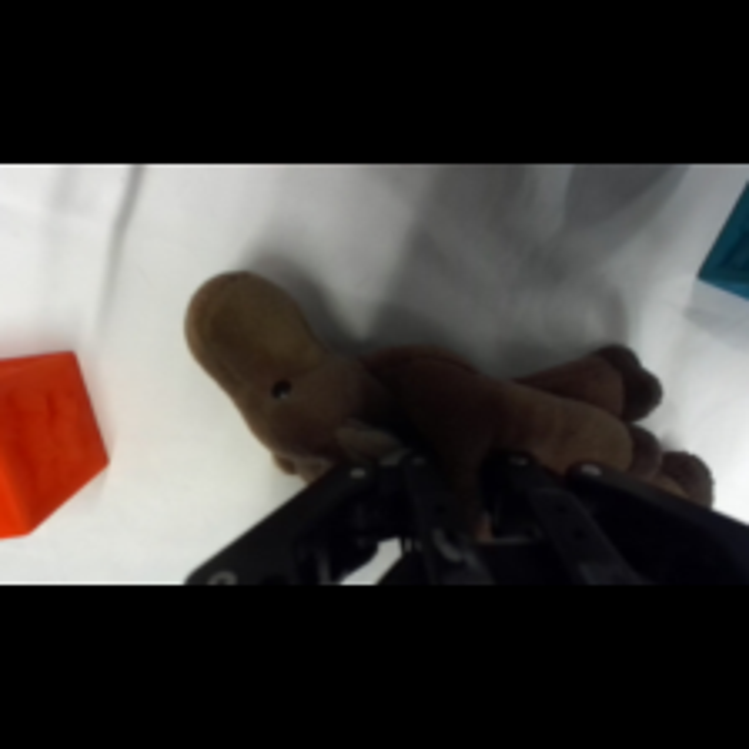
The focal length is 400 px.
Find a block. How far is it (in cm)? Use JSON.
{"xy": [51, 439], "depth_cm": 16.3}
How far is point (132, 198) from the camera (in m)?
0.162
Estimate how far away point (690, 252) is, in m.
0.177
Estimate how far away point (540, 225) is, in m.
0.171
